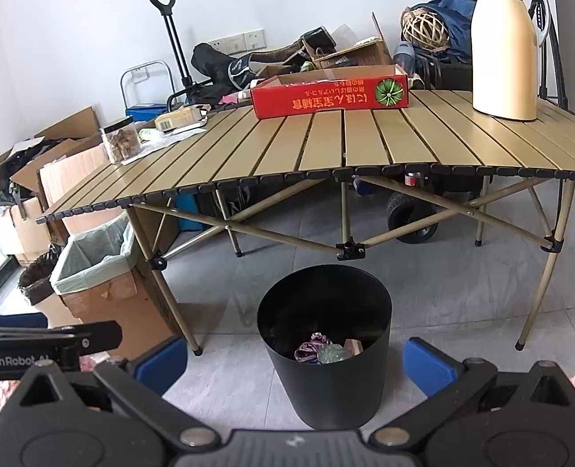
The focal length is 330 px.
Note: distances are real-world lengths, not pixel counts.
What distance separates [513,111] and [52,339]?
2.364ft

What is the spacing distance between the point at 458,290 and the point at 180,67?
4.125ft

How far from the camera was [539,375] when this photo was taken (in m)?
0.07

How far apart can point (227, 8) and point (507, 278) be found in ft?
4.96

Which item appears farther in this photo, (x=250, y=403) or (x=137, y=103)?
(x=137, y=103)

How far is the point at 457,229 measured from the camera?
1.06m

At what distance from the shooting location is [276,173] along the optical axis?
0.42m

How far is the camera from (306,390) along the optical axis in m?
0.49

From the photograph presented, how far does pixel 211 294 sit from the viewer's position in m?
1.02

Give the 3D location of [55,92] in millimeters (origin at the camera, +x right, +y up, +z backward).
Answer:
(-1360, 859, -1461)

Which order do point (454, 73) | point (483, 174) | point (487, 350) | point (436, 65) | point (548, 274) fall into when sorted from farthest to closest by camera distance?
point (454, 73) > point (436, 65) > point (487, 350) > point (548, 274) > point (483, 174)

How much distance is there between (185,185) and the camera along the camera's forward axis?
1.499 ft

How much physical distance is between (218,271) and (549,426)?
3.657 feet

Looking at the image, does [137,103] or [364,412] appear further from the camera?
[137,103]

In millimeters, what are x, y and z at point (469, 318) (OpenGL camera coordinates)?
(470, -213, -742)

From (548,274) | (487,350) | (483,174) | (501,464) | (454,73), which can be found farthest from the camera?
(454,73)

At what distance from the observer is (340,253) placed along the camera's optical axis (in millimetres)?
562

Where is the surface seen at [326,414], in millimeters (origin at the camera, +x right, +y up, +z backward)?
(69, -323, -526)

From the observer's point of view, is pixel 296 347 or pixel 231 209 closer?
pixel 296 347

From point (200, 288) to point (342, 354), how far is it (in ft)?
2.00

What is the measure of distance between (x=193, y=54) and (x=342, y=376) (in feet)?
4.61

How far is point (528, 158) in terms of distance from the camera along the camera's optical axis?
1.172 feet

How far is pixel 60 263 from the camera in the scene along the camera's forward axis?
69.1 centimetres
